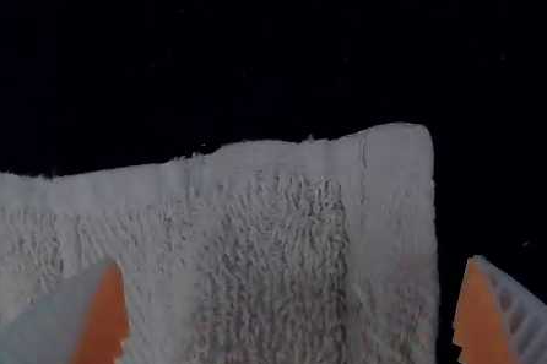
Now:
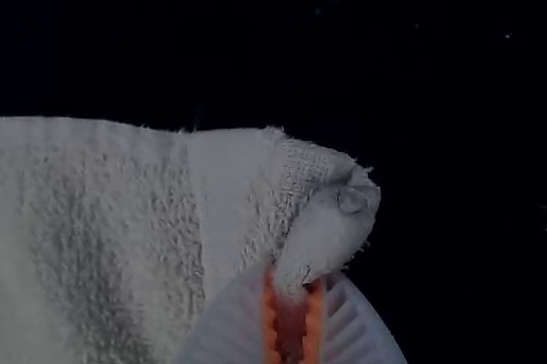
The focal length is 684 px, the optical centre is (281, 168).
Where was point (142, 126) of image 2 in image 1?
[8, 172]
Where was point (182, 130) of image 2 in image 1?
[41, 176]
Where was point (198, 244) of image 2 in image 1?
[60, 287]
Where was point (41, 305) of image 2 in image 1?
out of view
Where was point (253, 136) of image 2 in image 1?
[100, 182]
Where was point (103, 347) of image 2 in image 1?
out of view
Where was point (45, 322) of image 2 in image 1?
out of view
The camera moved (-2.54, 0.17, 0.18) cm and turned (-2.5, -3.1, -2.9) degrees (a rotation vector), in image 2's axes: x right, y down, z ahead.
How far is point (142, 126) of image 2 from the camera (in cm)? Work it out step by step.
In image 1: (8, 172)
Lens distortion: too large to triangulate
Depth by eye ≈ 15.6 cm
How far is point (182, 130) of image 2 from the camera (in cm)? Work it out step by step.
In image 1: (41, 176)
Lens distortion: too large to triangulate
Depth by eye ≈ 15.1 cm
